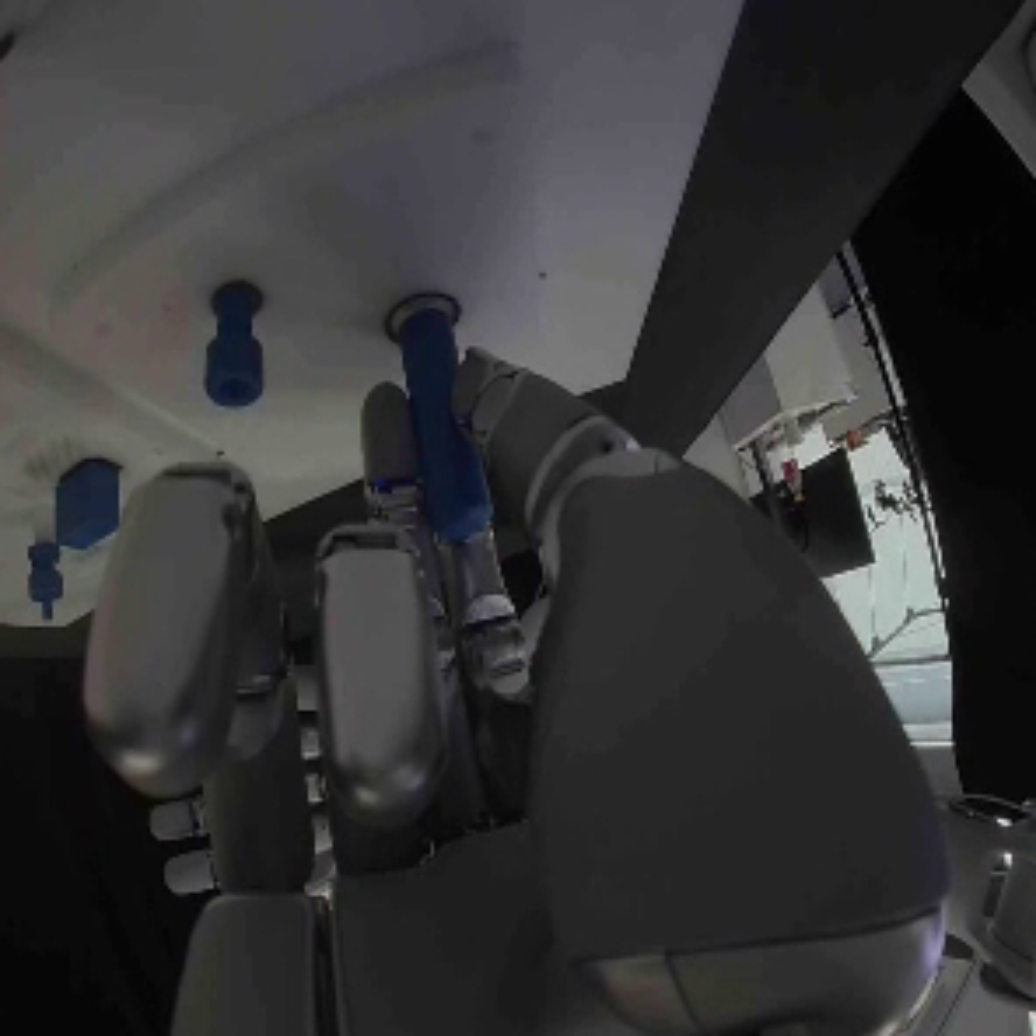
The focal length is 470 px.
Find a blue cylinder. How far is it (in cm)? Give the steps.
Position in the image: (232, 376)
Edges: (232, 285), (232, 407)
Apparent span = 407 - 285 = 122 px
Actual span ≈ 2.2 cm
Distance = focal length · actual span / apparent span = 470 · 2.2 / 122 = 8.5 cm
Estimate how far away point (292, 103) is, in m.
0.06
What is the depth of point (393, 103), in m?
0.07
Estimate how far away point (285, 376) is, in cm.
12.3
